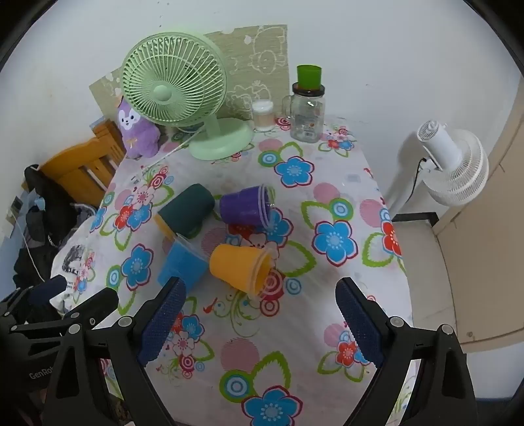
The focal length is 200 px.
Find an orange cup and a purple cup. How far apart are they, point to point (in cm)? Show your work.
Orange cup: at (244, 268), depth ≈ 25.1 cm
Purple cup: at (248, 206), depth ≈ 30.8 cm
Gap in the image plane ≈ 8.3 cm
Depth gap = 30.8 - 25.1 = 5.7 cm
Total distance = √(gap in the image plane² + depth gap²) = √(8.3² + 5.7²) = 10.1 cm
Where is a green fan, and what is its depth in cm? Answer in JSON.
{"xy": [173, 79], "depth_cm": 24.1}
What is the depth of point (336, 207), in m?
0.357
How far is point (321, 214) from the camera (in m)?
0.354
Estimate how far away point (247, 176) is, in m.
0.420
